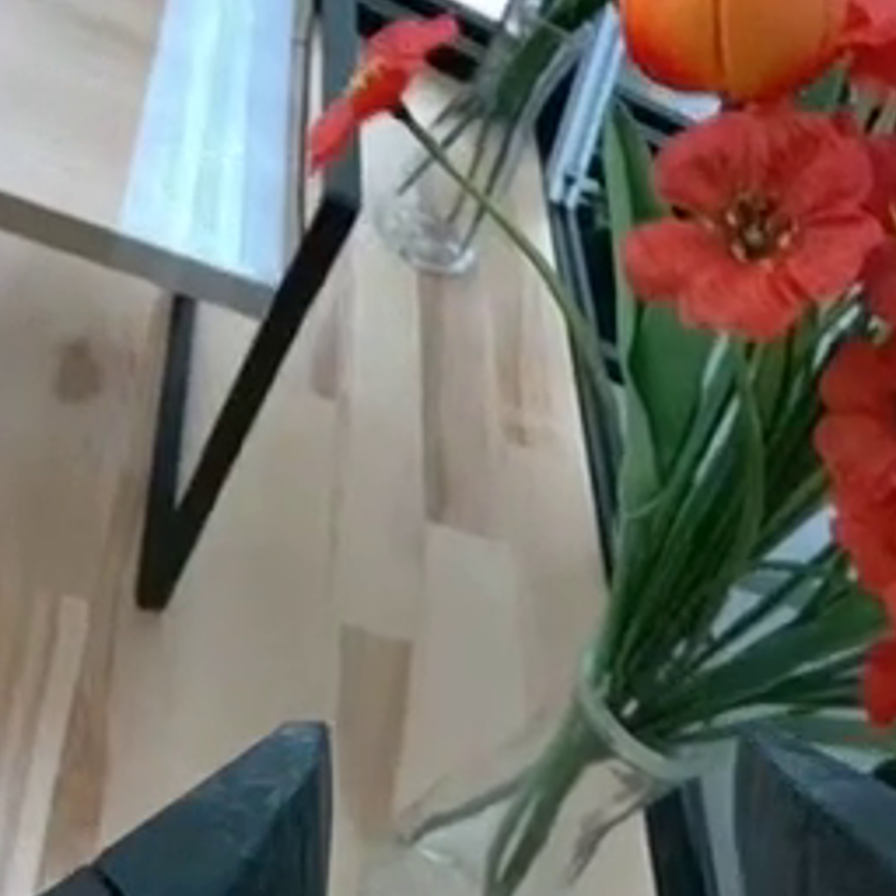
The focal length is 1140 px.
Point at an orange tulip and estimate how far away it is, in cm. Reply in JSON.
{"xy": [729, 8], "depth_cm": 17.0}
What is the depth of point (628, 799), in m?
0.296
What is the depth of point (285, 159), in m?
0.344
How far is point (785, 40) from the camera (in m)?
0.173
